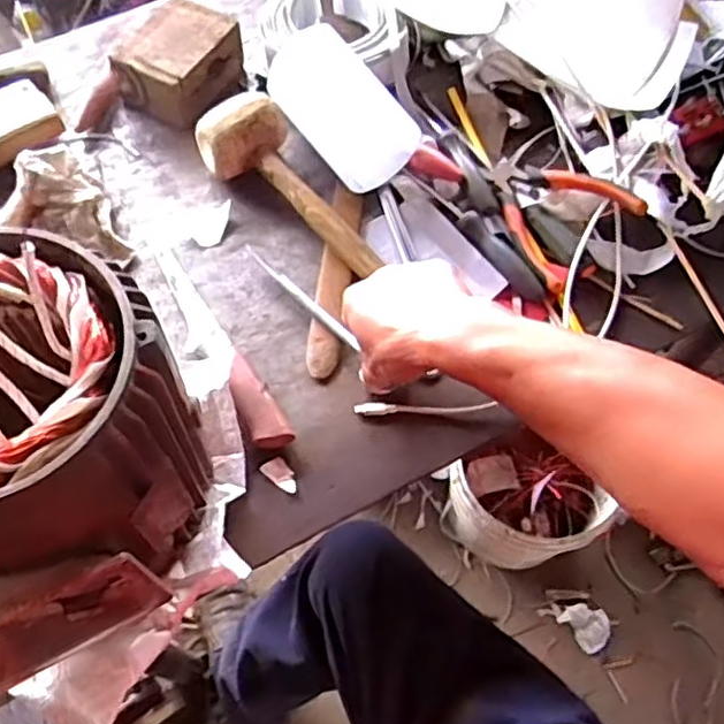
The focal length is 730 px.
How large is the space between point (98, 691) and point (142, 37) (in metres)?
0.592

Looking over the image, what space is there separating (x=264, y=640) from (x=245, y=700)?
138 millimetres

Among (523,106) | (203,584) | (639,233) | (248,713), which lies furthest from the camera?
(248,713)

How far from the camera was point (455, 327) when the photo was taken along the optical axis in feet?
1.536

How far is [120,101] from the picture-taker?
2.455 feet

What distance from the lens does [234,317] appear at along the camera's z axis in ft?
2.043

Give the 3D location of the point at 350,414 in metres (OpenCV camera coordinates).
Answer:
(-0.010, 0.043, 0.583)

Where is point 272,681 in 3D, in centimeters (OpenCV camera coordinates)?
(-10.8, 38.3, 84.5)

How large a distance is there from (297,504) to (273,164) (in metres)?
0.312

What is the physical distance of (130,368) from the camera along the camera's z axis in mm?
367

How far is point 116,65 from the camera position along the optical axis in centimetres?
70.7

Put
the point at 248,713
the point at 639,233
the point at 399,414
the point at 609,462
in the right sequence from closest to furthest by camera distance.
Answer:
1. the point at 609,462
2. the point at 399,414
3. the point at 639,233
4. the point at 248,713

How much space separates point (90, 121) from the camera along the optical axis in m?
0.720

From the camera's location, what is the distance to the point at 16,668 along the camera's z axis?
42.1 cm

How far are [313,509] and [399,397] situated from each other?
4.91 inches

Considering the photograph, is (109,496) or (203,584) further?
(203,584)

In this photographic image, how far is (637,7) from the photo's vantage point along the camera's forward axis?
25.53 inches

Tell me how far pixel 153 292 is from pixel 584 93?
1.418 ft

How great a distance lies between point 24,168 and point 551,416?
0.487 metres

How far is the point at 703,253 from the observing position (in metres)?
0.661

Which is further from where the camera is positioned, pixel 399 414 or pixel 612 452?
pixel 399 414

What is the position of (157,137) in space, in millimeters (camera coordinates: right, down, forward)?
(-205, -223, 725)
